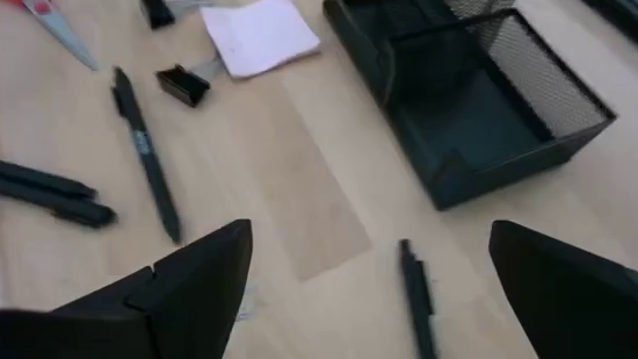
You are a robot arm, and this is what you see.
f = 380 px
farther object (pixel 406,221 | pixel 624,95): pixel 624,95
camera range to pixel 222,127 (meters): 0.258
depth to pixel 8,112 (meters): 0.257
depth to pixel 151,193 (meters): 0.234
